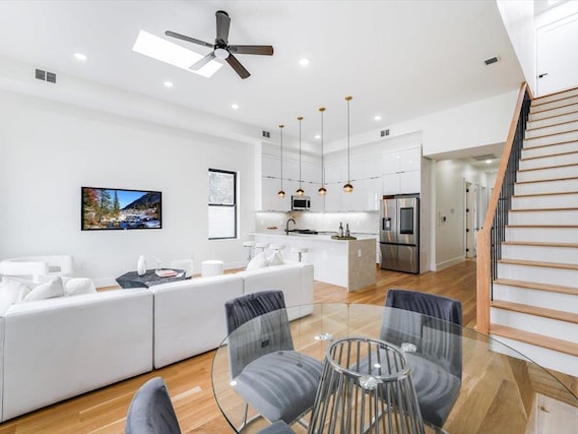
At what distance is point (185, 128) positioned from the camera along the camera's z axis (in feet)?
18.4

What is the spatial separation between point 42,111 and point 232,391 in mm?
5325

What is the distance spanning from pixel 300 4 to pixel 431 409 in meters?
3.43

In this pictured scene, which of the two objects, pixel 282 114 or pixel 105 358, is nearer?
pixel 105 358

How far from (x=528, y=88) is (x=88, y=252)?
26.4 feet

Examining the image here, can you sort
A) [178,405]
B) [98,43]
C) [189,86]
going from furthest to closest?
[189,86] > [98,43] > [178,405]

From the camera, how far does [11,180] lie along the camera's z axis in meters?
3.85

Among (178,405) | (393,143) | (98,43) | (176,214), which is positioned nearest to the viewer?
(178,405)

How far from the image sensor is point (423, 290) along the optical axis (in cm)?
462

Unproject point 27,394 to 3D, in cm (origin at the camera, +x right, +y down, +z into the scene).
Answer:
(-172, 117, 166)

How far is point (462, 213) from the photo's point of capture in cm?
763

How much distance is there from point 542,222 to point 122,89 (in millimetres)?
6347

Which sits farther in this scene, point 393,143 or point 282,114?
point 393,143

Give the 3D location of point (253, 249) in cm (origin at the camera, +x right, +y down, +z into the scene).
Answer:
(-93, 83, 663)

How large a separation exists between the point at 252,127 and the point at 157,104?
7.12 feet

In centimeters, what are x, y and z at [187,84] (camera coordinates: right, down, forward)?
(-168, -217, 425)

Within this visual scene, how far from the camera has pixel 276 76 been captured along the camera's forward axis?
404 cm

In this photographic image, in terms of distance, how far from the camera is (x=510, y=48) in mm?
3495

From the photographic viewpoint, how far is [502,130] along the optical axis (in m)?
4.80

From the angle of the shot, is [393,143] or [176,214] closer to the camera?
[176,214]

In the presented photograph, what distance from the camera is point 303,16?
283 cm

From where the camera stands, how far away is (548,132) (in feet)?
13.4

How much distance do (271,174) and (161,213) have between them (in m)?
2.93
